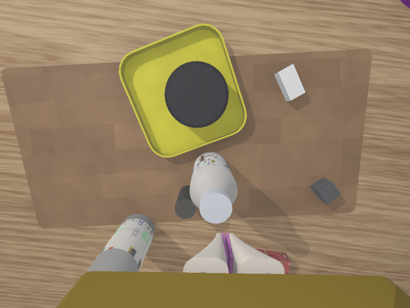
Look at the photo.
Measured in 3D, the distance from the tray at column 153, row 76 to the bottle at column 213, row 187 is 19.0 cm.
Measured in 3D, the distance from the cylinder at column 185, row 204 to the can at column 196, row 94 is 14.9 cm.
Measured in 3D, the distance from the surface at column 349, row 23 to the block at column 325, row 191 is 24.1 cm.
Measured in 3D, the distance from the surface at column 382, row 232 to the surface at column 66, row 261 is 55.9 cm.
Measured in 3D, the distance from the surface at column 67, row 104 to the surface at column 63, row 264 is 28.1 cm.
